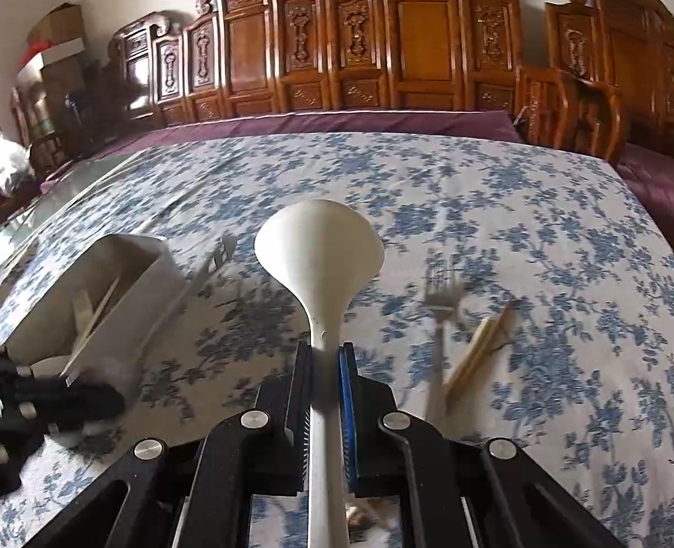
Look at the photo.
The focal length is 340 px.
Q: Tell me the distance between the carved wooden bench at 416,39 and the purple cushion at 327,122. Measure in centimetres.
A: roughly 46cm
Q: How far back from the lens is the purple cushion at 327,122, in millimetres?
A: roughly 1037mm
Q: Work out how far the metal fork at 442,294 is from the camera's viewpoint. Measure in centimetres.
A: roughly 28cm
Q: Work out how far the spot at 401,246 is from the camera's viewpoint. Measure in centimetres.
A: roughly 33cm
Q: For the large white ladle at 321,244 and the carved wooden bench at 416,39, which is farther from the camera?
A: the carved wooden bench
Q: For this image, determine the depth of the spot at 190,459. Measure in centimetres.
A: roughly 7cm
